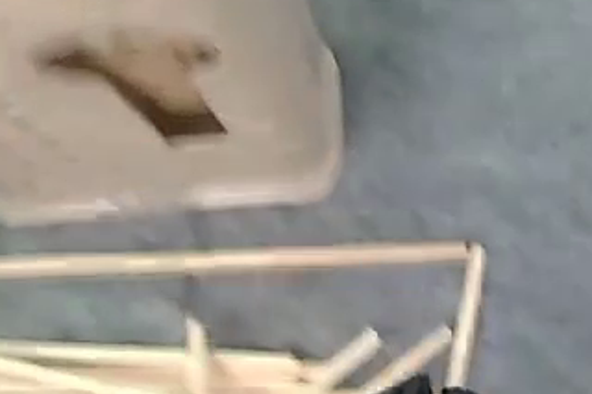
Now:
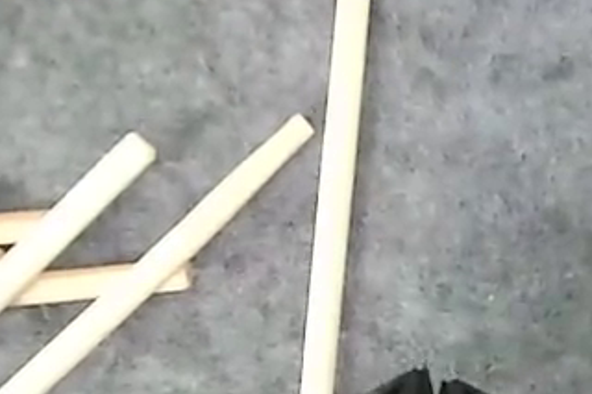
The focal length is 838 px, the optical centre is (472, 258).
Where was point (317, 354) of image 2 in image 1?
out of view
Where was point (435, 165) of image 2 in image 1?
[504, 352]
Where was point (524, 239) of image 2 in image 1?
[545, 389]
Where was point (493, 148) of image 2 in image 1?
[531, 346]
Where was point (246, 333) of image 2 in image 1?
out of view
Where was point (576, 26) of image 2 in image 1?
[571, 292]
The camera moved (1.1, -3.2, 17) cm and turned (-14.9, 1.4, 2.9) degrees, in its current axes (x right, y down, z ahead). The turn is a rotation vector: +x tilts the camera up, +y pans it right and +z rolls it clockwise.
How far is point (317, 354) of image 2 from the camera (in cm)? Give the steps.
In image 1: out of view, so can't triangulate
Depth: about 14.7 cm
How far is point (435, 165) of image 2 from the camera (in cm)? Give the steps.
In image 1: (504, 352)
Lens distortion: small
Corrected for the turn = (504, 352) rotated by (14.9, -1.4, -2.9) degrees = (483, 132)
Disparity in x = 483 - 435 = 48 px
Pixels from centre = 483 - 472 = 11 px
Depth = (focal length * move right - pixels from centre * move ahead) / disparity = (838 * 1.1 - 11 * 17) / 48 = (921.8 - 187) / 48 = 734.8 / 48 = 15.3 cm
